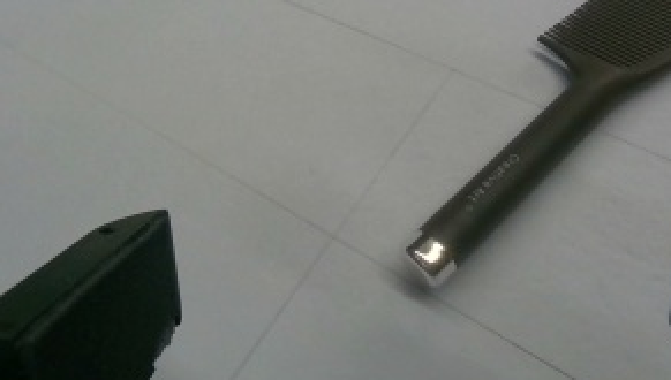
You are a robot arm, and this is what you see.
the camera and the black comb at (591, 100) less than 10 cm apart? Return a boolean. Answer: False
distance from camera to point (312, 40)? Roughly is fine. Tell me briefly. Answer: I'd say 24 cm.
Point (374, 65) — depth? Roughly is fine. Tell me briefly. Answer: Close to 23 cm.
